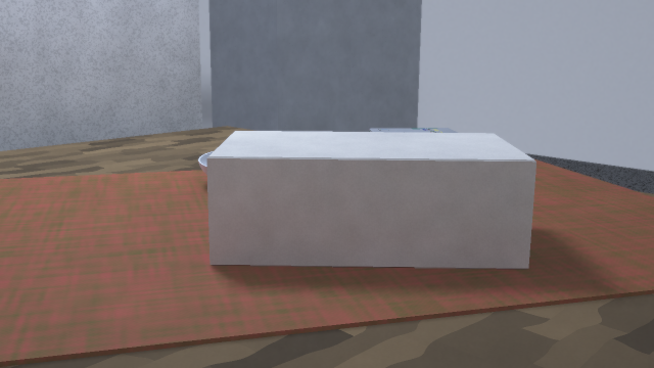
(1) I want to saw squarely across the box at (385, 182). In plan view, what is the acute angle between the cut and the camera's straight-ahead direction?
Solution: 1 deg
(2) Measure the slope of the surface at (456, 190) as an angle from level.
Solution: 90 deg
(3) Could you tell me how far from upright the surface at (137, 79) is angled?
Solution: 0 deg
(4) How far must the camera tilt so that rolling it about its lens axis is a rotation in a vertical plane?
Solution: 12 deg
